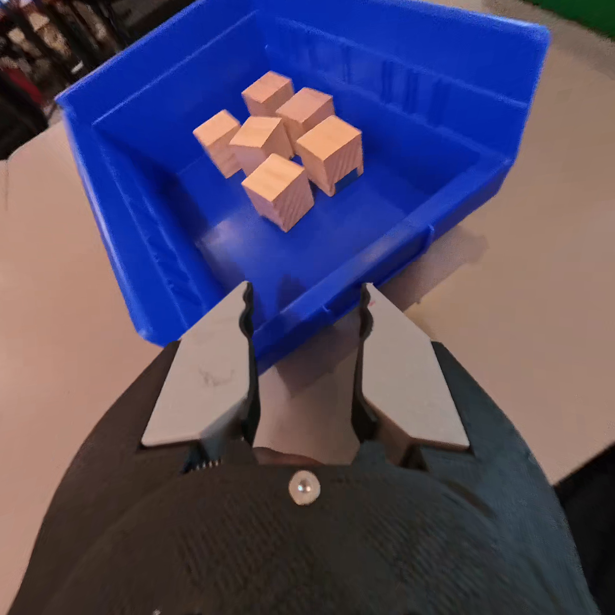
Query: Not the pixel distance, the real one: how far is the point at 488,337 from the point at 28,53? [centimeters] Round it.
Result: Around 485 centimeters.
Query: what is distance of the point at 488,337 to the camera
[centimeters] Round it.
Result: Around 16 centimeters.
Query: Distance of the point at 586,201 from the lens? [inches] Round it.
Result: Around 7 inches.
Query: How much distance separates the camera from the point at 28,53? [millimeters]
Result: Around 2738 millimeters.
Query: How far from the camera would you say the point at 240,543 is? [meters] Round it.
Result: Around 0.04 meters.
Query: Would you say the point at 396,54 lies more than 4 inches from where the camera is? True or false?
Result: True.
